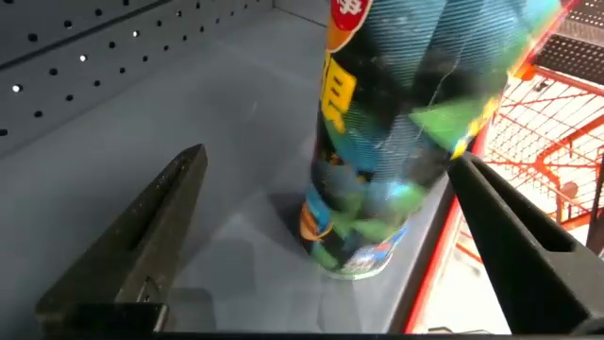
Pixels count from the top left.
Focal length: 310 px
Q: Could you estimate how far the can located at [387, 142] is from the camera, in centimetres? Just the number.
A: 9.4
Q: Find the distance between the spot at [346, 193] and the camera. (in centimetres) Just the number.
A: 11.9
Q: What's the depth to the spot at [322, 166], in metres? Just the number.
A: 0.123
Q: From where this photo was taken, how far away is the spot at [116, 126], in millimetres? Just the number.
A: 216
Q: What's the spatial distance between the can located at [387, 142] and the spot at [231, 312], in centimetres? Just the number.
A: 11.5
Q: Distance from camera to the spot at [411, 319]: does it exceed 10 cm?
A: Yes
